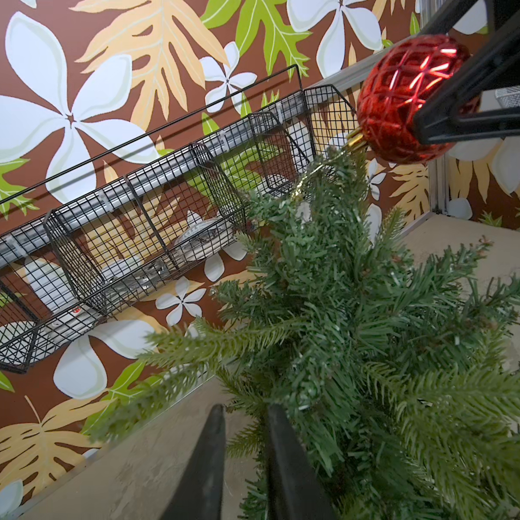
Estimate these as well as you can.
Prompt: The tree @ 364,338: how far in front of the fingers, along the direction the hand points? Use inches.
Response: 3.6in

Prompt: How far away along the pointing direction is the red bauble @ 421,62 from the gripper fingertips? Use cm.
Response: 8.7cm

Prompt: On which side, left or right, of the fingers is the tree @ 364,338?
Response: Right

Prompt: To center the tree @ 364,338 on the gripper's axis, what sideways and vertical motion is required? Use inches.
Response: Right 3.2in, down 1.9in

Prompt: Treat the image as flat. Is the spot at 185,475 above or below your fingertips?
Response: Below

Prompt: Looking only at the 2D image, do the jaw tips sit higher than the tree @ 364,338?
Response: No

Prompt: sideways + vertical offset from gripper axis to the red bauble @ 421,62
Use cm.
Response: Right 7.7cm, up 10.2cm

